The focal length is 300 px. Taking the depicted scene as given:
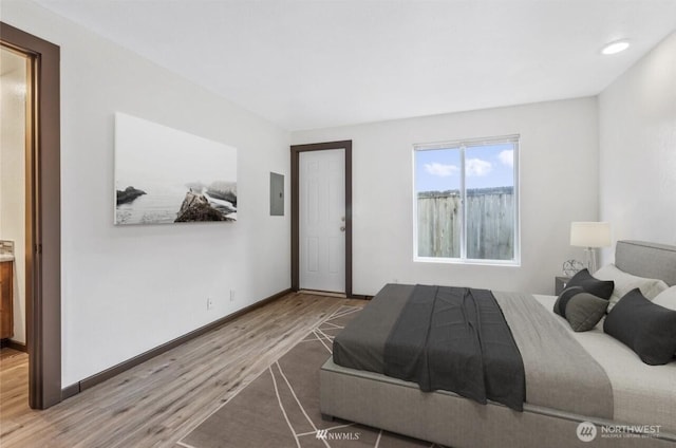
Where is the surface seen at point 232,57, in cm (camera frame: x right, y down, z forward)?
(-91, -144, 258)

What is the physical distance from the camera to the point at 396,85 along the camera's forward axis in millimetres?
3146

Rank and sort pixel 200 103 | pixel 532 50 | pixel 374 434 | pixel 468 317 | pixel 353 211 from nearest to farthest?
pixel 374 434
pixel 468 317
pixel 532 50
pixel 200 103
pixel 353 211

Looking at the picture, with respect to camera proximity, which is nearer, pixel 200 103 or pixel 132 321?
pixel 132 321

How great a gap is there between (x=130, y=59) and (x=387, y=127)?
3.09 meters

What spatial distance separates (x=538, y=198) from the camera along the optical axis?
12.3 ft

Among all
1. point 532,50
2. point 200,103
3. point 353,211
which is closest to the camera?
point 532,50

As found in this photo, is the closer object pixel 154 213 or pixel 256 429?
pixel 256 429

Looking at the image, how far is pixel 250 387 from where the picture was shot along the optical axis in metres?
2.21

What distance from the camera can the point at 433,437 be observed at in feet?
5.28

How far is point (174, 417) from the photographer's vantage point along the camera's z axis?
6.22ft

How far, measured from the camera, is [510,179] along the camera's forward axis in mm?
3938

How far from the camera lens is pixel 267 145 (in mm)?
4289

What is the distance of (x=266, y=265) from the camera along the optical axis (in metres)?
4.27

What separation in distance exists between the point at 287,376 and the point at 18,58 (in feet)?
11.0

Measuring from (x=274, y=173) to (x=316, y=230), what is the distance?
1.12m

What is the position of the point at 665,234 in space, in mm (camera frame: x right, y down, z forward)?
(2607, 80, 2371)

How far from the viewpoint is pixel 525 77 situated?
301 centimetres

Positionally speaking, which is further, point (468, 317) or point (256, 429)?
point (468, 317)

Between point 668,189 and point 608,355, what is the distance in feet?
5.62

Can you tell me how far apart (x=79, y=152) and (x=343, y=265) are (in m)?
3.41

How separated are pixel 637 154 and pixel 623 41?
1007 millimetres

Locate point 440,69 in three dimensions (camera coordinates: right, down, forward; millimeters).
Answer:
(966, -1451, 2797)
